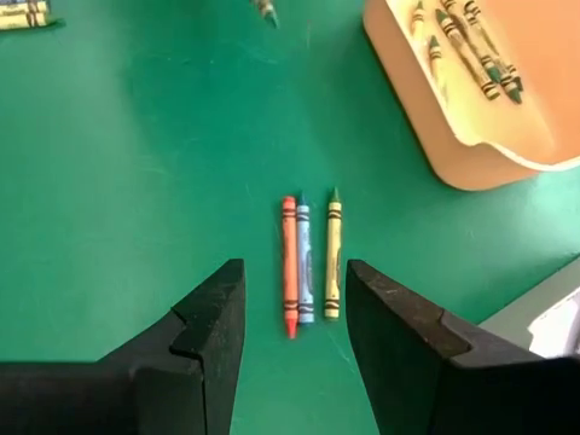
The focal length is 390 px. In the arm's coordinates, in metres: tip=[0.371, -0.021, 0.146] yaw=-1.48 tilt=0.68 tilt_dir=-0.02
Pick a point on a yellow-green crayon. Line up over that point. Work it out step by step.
Yellow-green crayon: at (334, 260)
Where the gripper would land: (261, 315)
Gap right in the image ~ 0.047 m
Gap up in the image ~ 0.036 m
Image right, in the arm's axes = (cos(yaw), sin(yaw)) = (cos(-1.48), sin(-1.48)) = (0.091, -0.996)
Image up, in the arm's axes = (-sin(yaw), cos(yaw)) = (0.996, 0.091)
Move = gap right * image right + gap up * image up = 0.047 * (0.091, -0.996) + 0.036 * (0.996, 0.091) = (0.040, -0.044) m
Target = tip + move = (0.371, -0.021) + (0.040, -0.044) = (0.411, -0.065) m
Distance to move = sqrt(0.040**2 + (-0.044)**2) = 0.059 m
Lined up before the move (within 0.02 m)? 0.059 >= 0.02, so no
